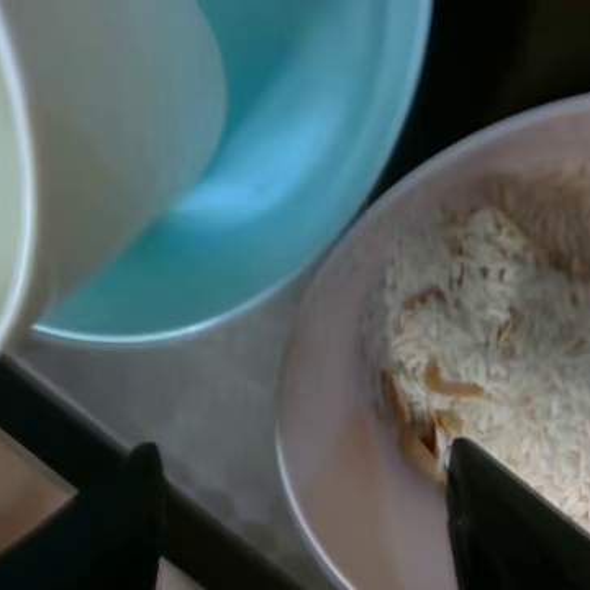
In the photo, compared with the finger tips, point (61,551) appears lower.
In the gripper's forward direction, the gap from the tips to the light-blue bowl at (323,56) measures 6.2cm.
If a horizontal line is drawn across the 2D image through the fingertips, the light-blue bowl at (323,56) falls above it.
